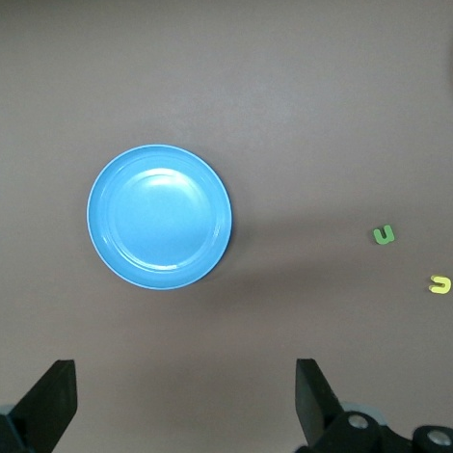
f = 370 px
What left-right and up-down translation of the end effector aligns it with the blue plate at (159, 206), leaving depth alone?
left 0.061 m / up 0.057 m
From the tips of the fingers, how far forward along the approach axis is the blue plate?
0.364 m
